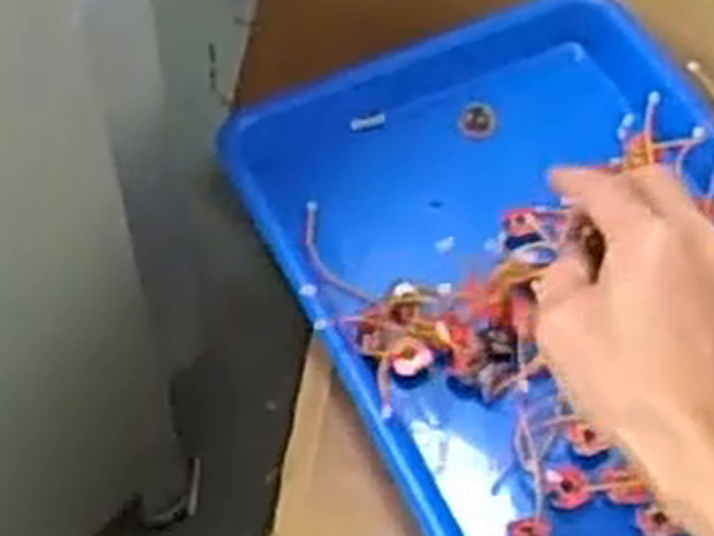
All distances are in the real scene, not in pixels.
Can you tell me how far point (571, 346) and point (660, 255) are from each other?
4.8 cm

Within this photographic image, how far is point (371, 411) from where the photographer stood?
706 mm

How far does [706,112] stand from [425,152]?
0.152 m

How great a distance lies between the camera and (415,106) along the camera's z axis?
0.838m

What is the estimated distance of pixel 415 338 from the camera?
0.745 m

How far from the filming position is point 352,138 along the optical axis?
32.81 inches

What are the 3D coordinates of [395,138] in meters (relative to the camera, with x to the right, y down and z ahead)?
(0.021, -0.074, 0.834)

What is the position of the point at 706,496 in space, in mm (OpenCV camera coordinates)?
(121, 79, 525)

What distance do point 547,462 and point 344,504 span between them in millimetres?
99

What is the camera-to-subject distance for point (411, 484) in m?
0.693

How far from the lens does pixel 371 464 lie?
2.368 feet

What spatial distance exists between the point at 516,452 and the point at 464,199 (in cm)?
16.1

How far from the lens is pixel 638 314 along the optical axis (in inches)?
21.53

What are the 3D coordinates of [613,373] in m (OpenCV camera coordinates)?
(0.094, 0.038, 0.550)

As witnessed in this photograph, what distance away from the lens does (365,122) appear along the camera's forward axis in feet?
2.743

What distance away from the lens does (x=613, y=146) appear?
0.808 meters
